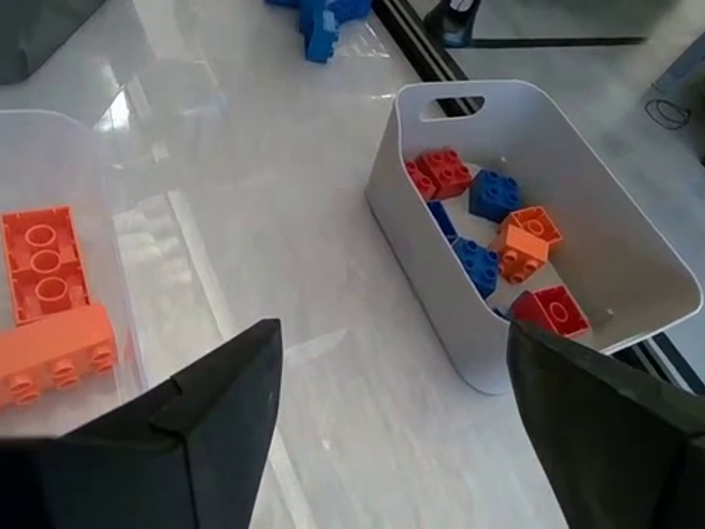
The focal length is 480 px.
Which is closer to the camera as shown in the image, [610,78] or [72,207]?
[72,207]

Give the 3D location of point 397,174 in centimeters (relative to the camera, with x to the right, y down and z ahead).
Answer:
(2.8, -5.7, 30.3)

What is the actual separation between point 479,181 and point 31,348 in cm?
30.4

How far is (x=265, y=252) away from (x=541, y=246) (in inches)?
7.44

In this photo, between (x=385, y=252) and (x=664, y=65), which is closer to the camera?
(x=385, y=252)

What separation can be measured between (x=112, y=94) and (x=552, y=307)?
1.078ft

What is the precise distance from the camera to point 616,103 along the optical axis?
2.34 m

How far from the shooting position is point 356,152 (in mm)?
377

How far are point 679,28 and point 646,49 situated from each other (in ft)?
1.95

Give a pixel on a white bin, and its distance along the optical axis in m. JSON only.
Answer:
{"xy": [641, 250], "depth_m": 0.310}

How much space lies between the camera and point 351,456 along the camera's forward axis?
25.2cm

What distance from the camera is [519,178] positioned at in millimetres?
382

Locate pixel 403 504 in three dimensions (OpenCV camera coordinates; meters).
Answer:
(0.026, 0.124, 0.247)

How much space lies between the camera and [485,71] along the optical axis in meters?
2.11

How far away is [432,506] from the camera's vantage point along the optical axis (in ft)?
0.82

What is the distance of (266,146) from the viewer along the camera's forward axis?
35.2cm

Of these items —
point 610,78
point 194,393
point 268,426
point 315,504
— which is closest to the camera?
point 194,393

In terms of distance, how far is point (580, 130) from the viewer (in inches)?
82.88
